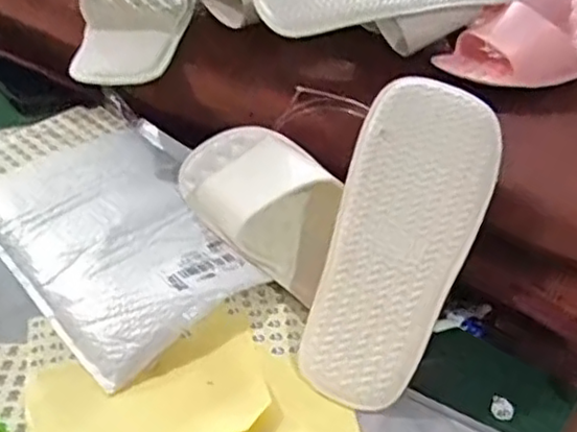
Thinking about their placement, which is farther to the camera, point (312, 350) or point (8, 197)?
point (8, 197)

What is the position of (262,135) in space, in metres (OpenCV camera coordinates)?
(-0.024, -0.075, 0.641)

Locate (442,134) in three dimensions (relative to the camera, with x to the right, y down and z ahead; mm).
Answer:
(119, -63, 533)

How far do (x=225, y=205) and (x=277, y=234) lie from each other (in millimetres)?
51

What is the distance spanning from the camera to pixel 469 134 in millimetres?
531

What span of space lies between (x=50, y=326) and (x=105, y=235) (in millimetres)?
92

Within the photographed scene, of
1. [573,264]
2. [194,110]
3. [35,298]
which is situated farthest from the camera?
[194,110]

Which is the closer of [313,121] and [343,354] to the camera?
[343,354]

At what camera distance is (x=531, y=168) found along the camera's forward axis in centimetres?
64.0

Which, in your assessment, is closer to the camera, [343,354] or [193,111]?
[343,354]

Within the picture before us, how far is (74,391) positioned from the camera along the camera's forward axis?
1.670 ft

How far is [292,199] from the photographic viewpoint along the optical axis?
0.592 m

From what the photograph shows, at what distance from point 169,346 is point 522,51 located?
436mm

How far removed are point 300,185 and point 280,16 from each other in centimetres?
19.7

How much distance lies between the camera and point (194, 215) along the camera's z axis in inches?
24.50

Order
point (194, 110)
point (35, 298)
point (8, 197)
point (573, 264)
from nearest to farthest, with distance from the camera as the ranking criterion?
point (573, 264) → point (35, 298) → point (8, 197) → point (194, 110)

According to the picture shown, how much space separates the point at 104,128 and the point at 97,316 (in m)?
0.262

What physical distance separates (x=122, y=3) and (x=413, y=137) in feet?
1.431

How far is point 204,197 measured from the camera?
0.606 meters

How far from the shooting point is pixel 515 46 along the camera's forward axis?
673 millimetres

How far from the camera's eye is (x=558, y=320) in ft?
1.599

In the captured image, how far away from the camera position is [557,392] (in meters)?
0.519

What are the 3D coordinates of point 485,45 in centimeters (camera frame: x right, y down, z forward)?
(19.4, -16.8, 68.0)
